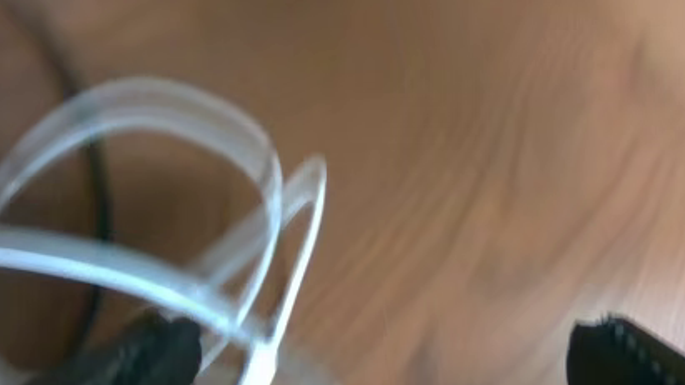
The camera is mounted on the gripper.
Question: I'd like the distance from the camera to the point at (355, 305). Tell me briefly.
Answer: The camera is 22.2 centimetres from the point at (355, 305).

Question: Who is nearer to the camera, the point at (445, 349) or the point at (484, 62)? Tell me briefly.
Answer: Going with the point at (445, 349).

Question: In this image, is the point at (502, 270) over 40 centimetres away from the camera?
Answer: No.

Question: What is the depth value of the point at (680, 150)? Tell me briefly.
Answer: About 42.2 centimetres from the camera.

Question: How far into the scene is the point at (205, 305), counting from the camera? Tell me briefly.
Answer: The camera is 19.4 centimetres from the point at (205, 305).

